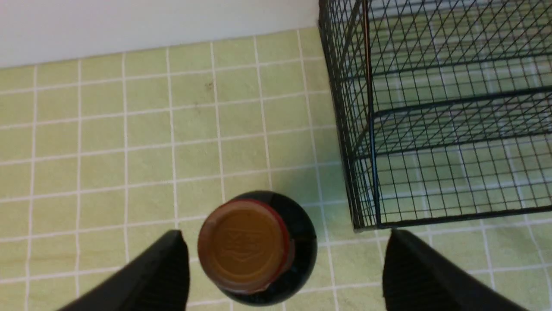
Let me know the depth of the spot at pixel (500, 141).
0.382 m
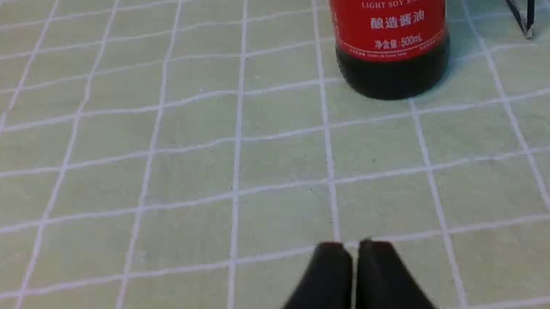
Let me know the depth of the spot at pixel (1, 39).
0.475 m
